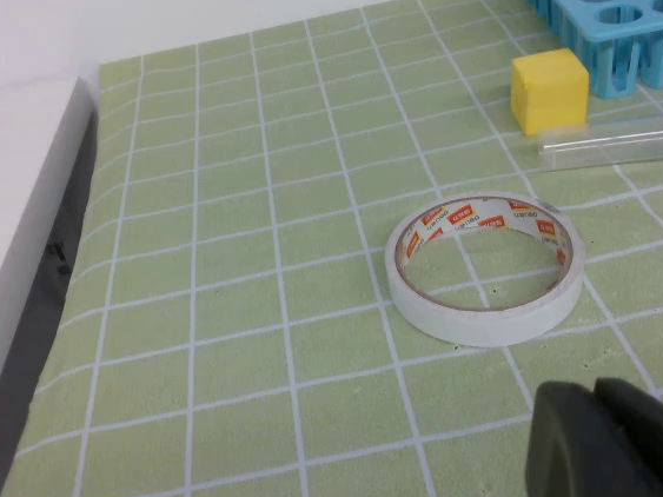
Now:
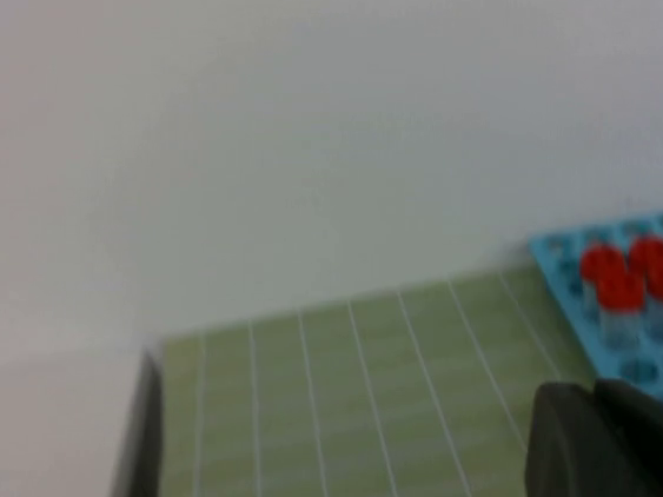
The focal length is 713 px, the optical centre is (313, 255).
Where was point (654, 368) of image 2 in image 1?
[637, 12]
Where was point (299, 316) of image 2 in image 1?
[250, 35]
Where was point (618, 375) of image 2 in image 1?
[597, 19]
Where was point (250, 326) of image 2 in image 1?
[195, 46]
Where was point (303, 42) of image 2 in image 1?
out of view
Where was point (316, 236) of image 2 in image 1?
out of view
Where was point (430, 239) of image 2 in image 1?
out of view
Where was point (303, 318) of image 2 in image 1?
[254, 36]
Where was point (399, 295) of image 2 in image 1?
[362, 11]
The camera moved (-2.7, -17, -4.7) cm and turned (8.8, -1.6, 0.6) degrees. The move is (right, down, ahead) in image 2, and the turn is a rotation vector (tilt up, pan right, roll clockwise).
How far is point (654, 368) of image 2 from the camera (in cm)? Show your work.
In image 1: (637, 12)
Lens distortion: small
Corrected for the turn = (637, 12) rotated by (-8.8, 1.6, -0.6) degrees = (646, 123)
Parallax in y = 123 − 368 = -245 px
Pixels from centre = 123 − 255 = -132 px
Depth = (focal length × move down − pixels from centre × move ahead) ÷ parallax = (713 × (-17) − (-132) × (-4.7)) ÷ (-245) = (-12121 − 620.4) ÷ (-245) = -12741.4 ÷ (-245) = 52.0 cm
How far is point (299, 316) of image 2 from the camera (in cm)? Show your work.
In image 1: (250, 35)
Lens distortion: small
Corrected for the turn = (250, 35) rotated by (-8.8, 1.6, -0.6) degrees = (270, 151)
Parallax in y = 151 − 316 = -165 px
Pixels from centre = 151 − 255 = -104 px
Depth = (focal length × move down − pixels from centre × move ahead) ÷ parallax = (713 × (-17) − (-104) × (-4.7)) ÷ (-165) = (-12121 − 488.8) ÷ (-165) = -12609.8 ÷ (-165) = 76.4 cm
